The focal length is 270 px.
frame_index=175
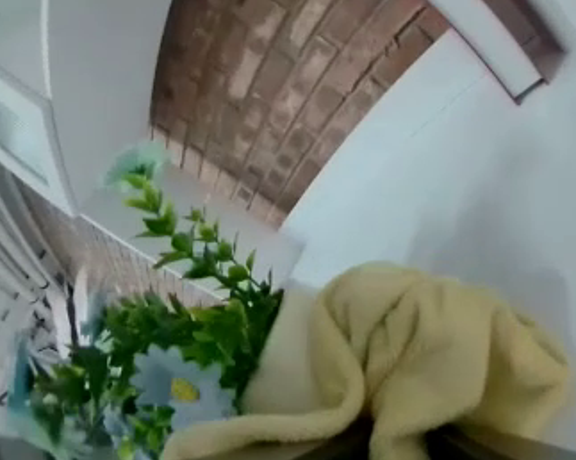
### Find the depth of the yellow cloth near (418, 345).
Approx. 8.7cm.

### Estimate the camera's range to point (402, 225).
Approx. 26.0cm.

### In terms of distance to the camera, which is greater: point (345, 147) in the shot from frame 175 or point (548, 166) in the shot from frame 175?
Point (345, 147) in the shot from frame 175.

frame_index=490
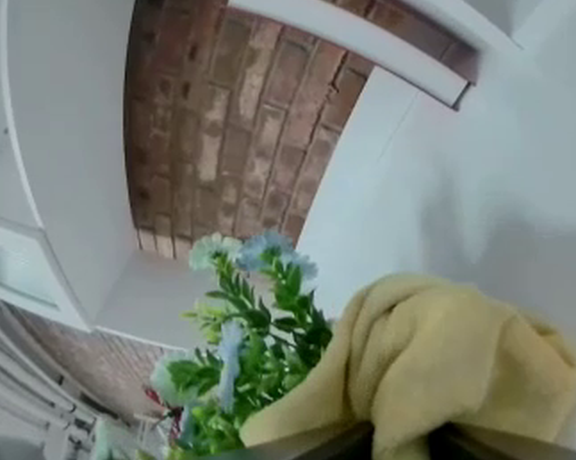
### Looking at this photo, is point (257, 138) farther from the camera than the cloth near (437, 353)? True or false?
True.

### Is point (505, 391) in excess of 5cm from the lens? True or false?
True.

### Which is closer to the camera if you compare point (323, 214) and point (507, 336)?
Point (507, 336).

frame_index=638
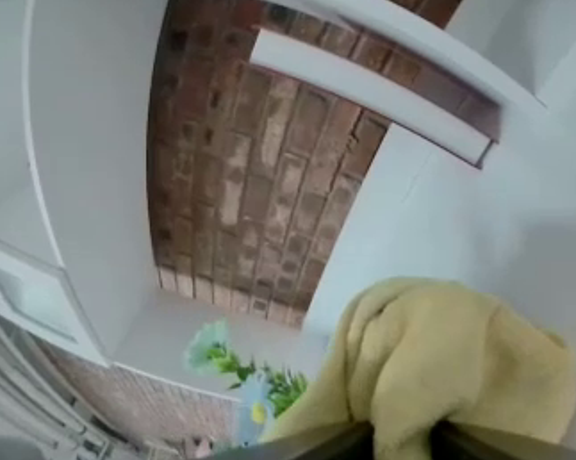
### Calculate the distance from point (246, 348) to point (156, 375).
Approx. 22.9cm.

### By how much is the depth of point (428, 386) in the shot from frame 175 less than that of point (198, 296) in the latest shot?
82.2cm.

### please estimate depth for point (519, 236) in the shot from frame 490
Approx. 12.3cm.

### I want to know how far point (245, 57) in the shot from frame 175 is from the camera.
Approx. 56.5cm.

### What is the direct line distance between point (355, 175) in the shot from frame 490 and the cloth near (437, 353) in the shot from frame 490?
Approx. 47.1cm.

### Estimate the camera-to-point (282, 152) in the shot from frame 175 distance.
Approx. 69.4cm.

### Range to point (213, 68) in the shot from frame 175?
Approx. 61.3cm.

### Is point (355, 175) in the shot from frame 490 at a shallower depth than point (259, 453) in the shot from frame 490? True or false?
False.

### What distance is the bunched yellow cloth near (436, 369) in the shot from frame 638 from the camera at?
Approx. 7.6cm.

